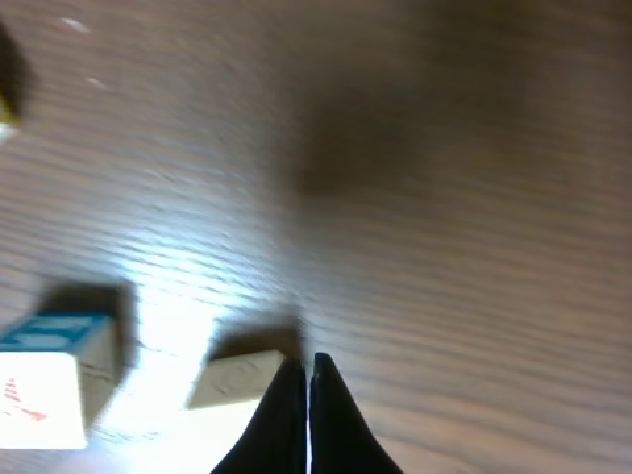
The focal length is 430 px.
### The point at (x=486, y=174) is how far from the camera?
0.144 m

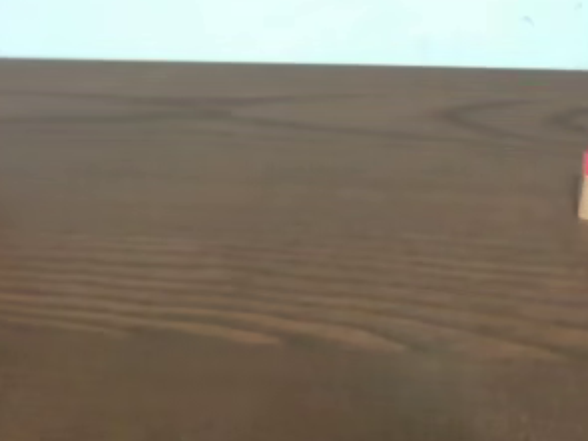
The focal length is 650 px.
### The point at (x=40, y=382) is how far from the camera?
0.318 m

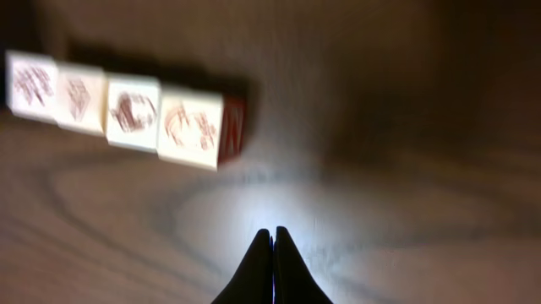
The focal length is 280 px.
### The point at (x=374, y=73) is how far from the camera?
0.124 m

